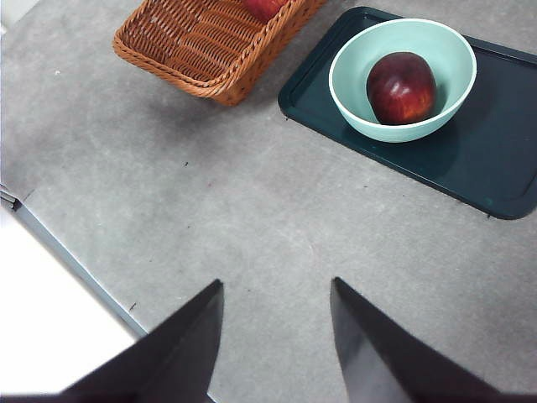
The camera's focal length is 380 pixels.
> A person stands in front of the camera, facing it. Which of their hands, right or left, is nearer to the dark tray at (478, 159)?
left
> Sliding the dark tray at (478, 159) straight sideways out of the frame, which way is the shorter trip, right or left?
right
